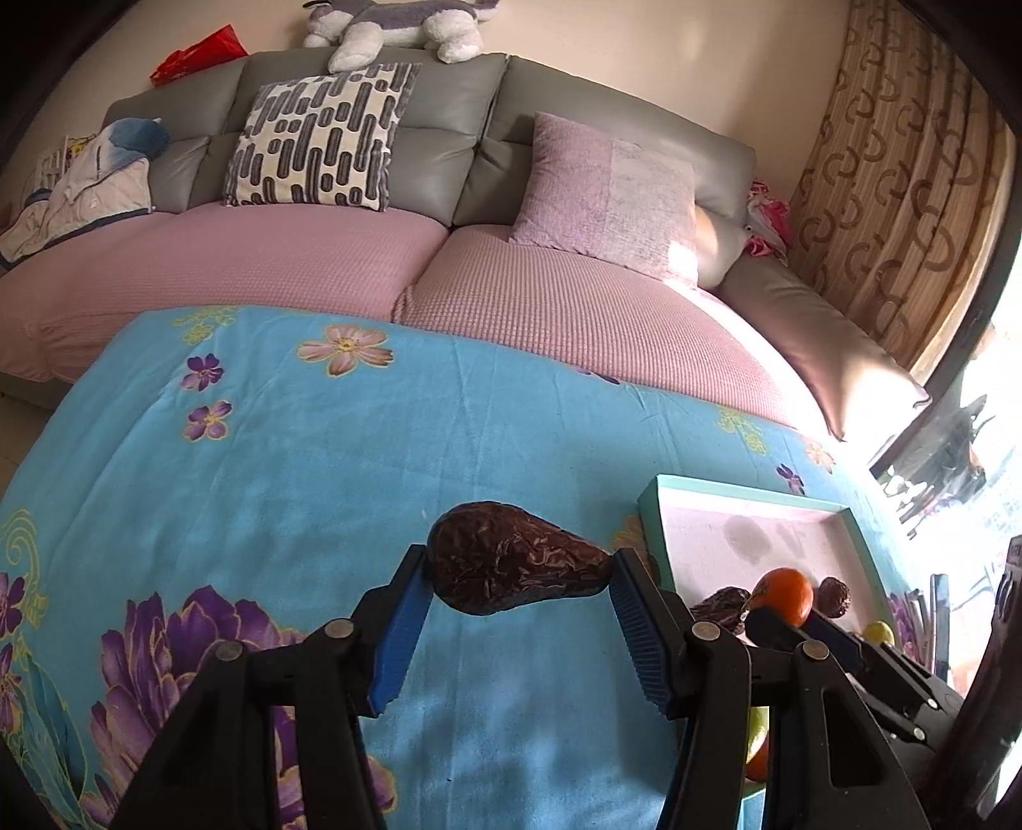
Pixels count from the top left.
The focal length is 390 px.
in the image, relative to the blue flowered cloth at <239, 471>, is the dark brown wrinkled date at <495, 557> left or right? right
Would a robot that picked up the dark brown wrinkled date and carried it to the blue flowered cloth at <239, 471> need to move it farther from the camera or closer to the camera? farther
Quick check: is the dark brown wrinkled date narrow enough for fingers that open to 4 centimeters? Write 1 for yes and 0 for no. 1
